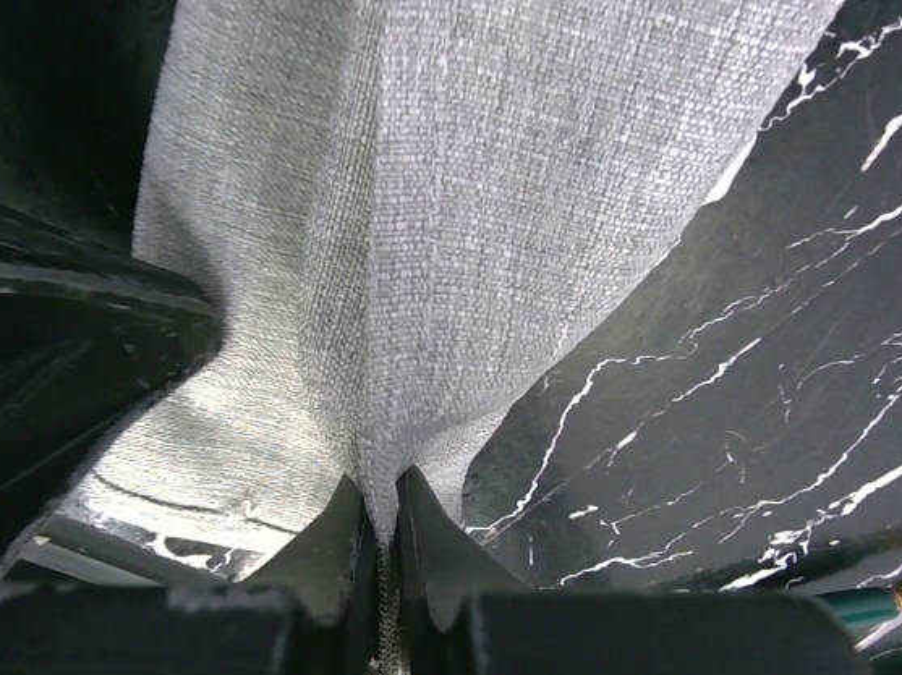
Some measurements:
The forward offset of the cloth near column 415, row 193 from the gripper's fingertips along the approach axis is 0.9 cm.
